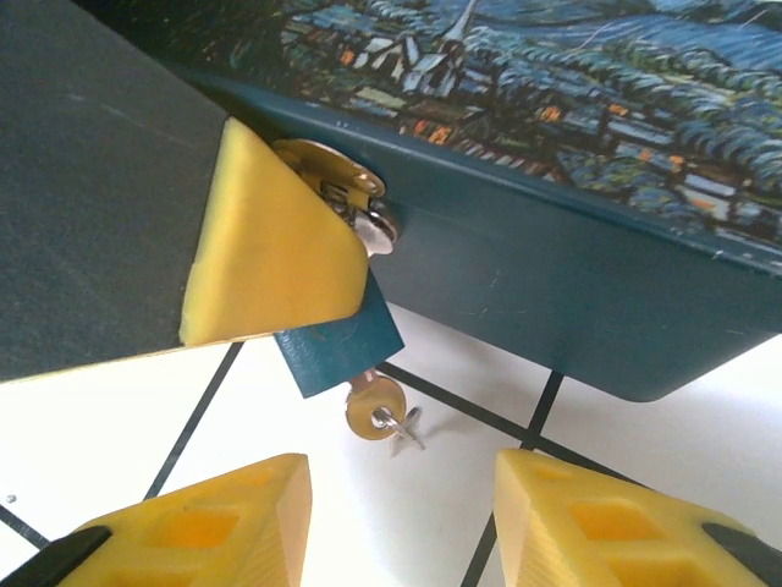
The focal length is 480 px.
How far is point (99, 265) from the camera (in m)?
0.064
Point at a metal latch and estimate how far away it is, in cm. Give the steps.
Pixel: (354, 192)
Endpoints: (304, 139), (396, 240)
Size in the image = sqrt((396 - 304)^2 + (240 - 139)^2) = 137 px
Actual size: about 2.8 cm
Distance = focal length * actual size / size in the image = 480 * 2.8 / 137 = 9.8 cm
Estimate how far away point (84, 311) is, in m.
0.063
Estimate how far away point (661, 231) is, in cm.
6.9
